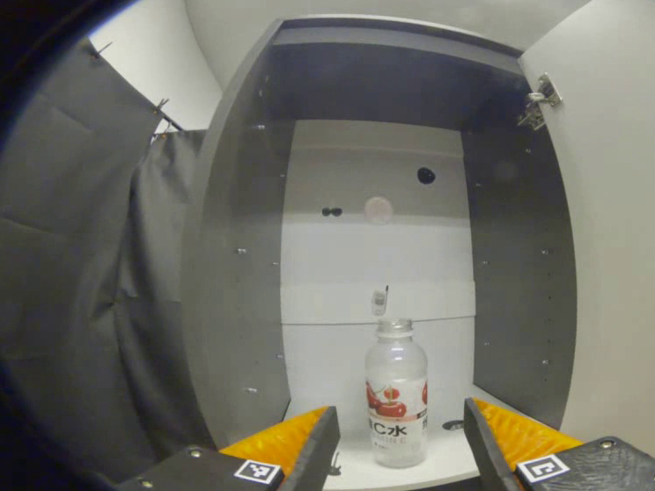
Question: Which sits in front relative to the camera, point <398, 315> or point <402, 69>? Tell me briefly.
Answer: Point <402, 69>.

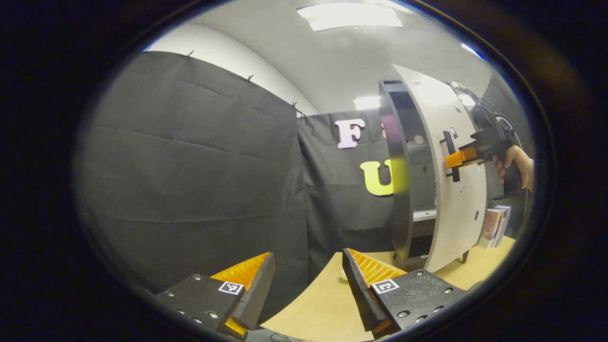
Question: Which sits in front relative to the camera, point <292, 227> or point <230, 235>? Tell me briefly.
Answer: Point <230, 235>.

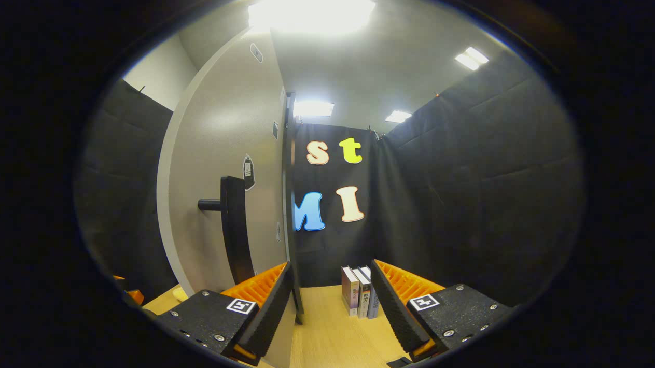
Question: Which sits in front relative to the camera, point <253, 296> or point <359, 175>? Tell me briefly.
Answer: Point <253, 296>.

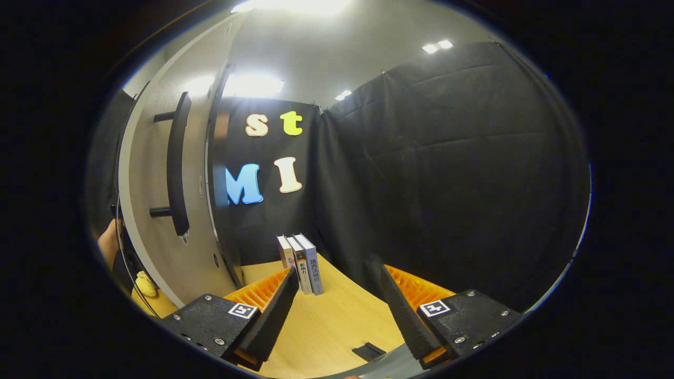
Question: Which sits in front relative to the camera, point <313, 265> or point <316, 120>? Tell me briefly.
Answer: Point <313, 265>.

